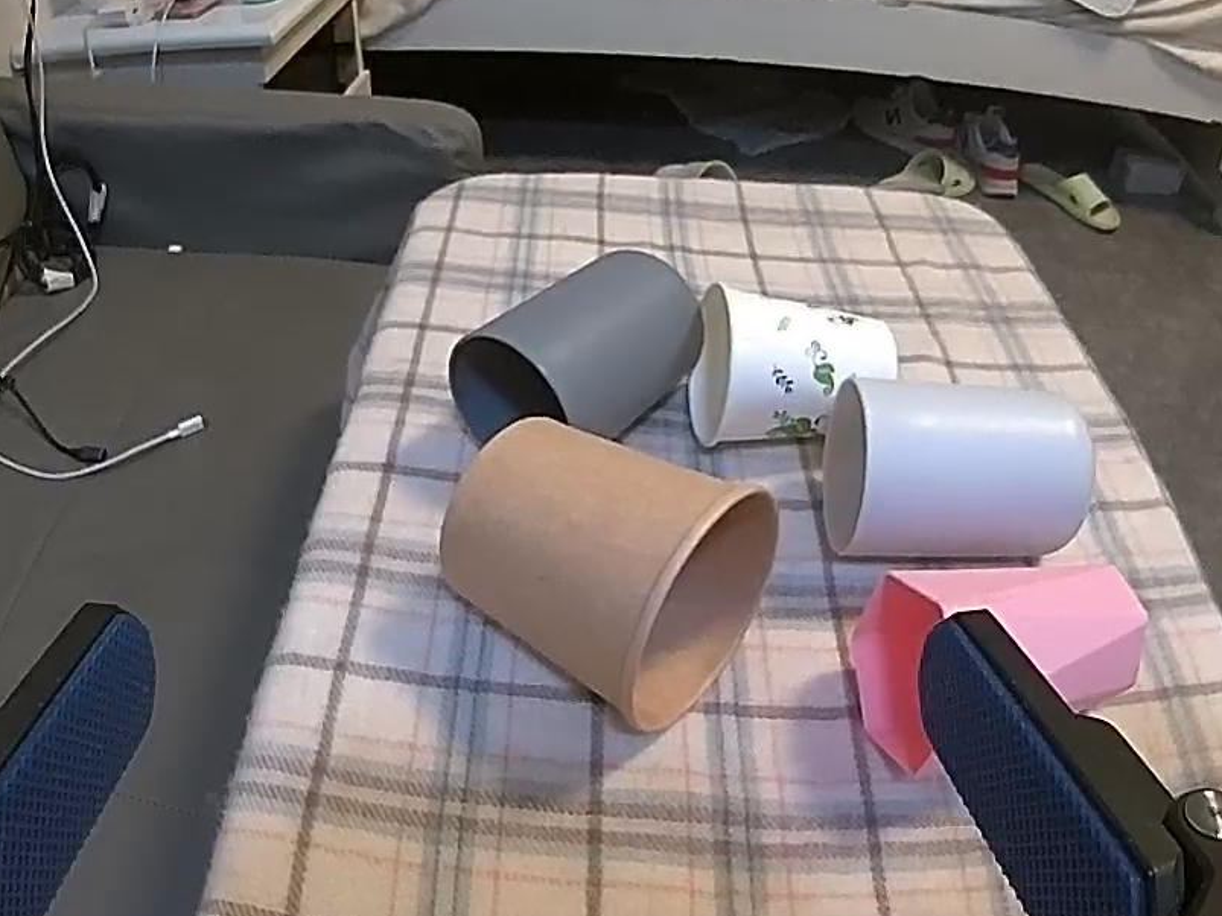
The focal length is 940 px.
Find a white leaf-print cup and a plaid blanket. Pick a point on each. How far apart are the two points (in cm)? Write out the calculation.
White leaf-print cup: pixel (790, 362), depth ≈ 38.0 cm
Plaid blanket: pixel (569, 907), depth ≈ 25.0 cm
Difference across the image ≈ 19.0 cm
Depth difference = 38.0 − 25.0 = 13.0 cm
Total distance = √(difference across the image² + depth difference²) = √(19.0² + 13.0²) = 23.0 cm
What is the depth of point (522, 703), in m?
0.311
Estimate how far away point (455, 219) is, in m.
0.582
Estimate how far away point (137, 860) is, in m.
0.442
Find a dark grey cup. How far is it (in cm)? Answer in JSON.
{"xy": [577, 347], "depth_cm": 37.5}
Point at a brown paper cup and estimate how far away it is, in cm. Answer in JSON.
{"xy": [607, 591], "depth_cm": 26.5}
